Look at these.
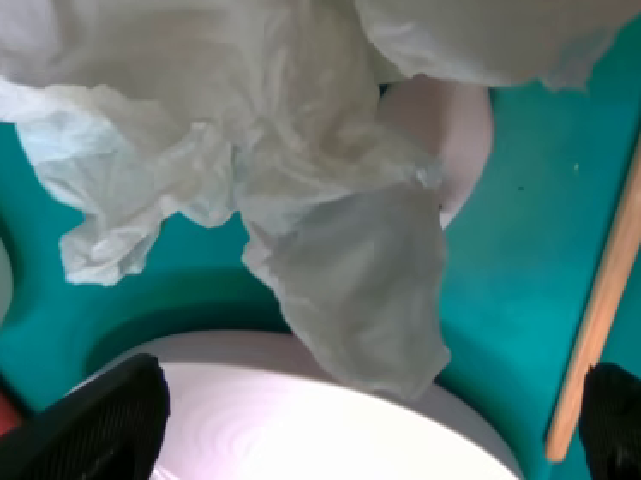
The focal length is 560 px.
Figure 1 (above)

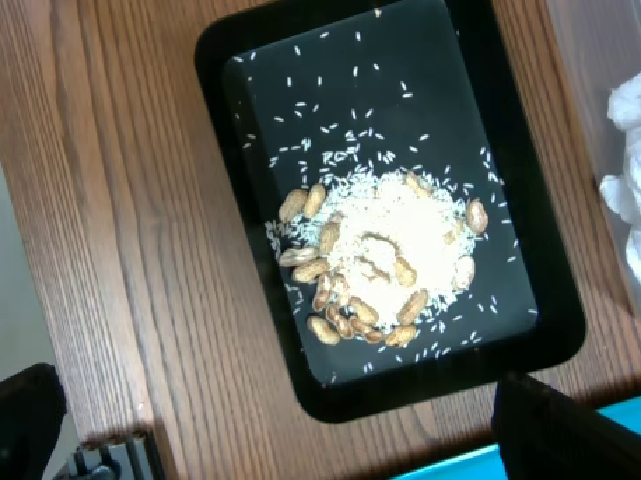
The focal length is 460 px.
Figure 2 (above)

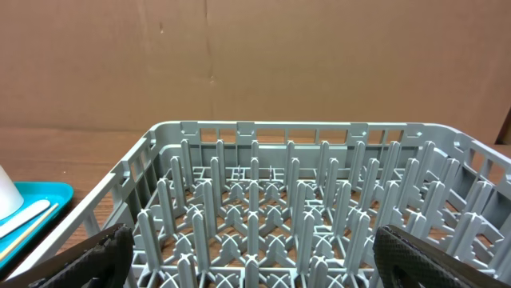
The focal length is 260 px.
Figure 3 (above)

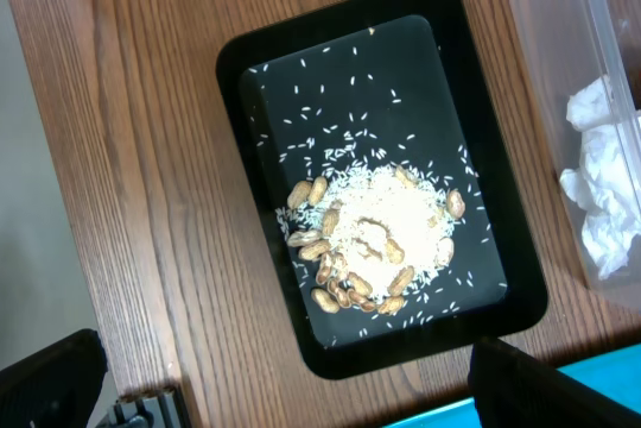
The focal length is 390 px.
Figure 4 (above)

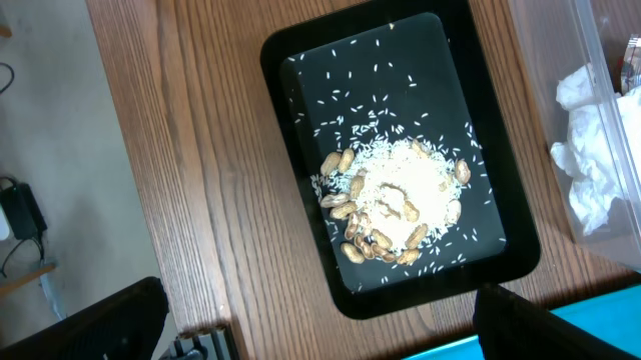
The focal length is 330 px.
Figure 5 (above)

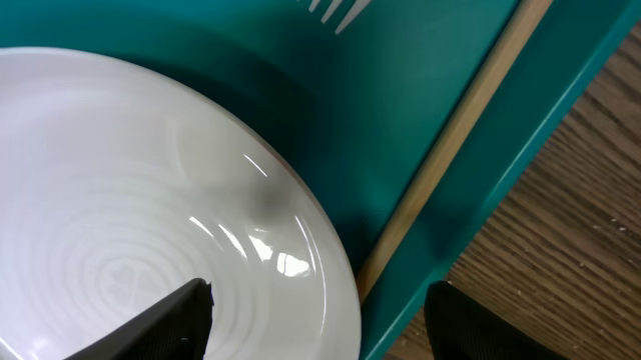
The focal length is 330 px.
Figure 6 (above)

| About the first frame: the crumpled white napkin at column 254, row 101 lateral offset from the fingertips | Left 0.7 inches |
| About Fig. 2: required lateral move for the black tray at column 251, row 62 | Left |
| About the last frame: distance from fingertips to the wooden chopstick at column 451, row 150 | 2.5 inches |
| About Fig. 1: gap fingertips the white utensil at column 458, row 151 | 1.9 inches |
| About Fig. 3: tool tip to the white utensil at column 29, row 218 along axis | 8.2 inches |
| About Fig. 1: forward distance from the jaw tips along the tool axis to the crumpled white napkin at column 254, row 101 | 0.6 inches |
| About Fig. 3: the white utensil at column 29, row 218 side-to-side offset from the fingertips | Left 12.3 inches |
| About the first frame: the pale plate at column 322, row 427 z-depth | 8.2 inches |
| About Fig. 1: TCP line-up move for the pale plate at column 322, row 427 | Left 0.7 inches; down 3.9 inches |
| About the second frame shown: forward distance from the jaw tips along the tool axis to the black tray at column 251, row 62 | 10.8 inches |
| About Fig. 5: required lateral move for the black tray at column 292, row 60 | Left |
